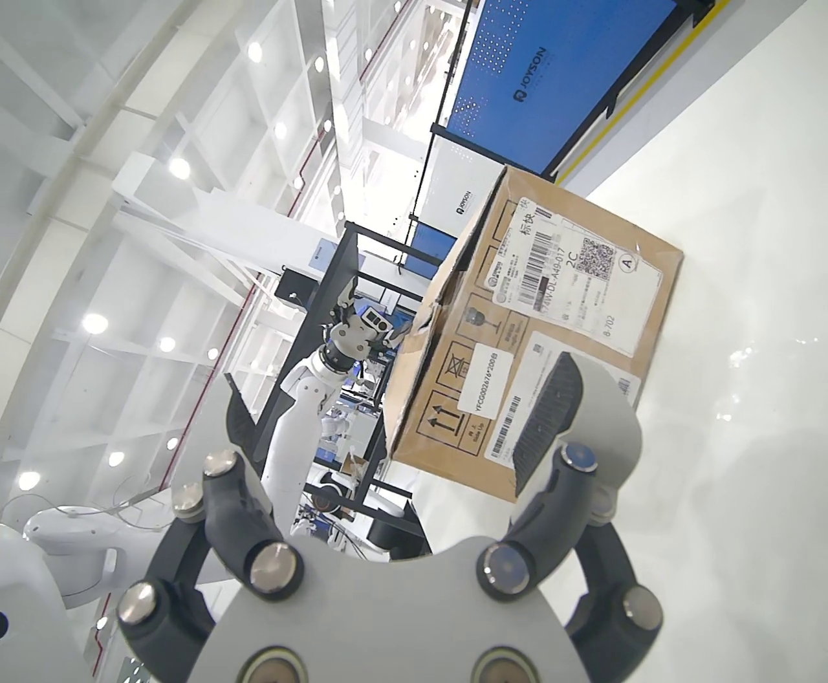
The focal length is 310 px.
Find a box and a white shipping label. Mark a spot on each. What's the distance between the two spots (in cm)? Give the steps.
Box: pixel (547, 273), depth ≈ 22.9 cm
White shipping label: pixel (541, 352), depth ≈ 22.6 cm
Offset in the image plane ≈ 5.9 cm
Depth offset = 22.9 - 22.6 = 0.3 cm
Straight-line distance = √(offset in the image plane² + depth offset²) = √(5.9² + 0.3²) = 5.9 cm
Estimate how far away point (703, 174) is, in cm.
23.8
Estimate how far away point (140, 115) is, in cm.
236.2
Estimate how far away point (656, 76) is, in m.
1.556
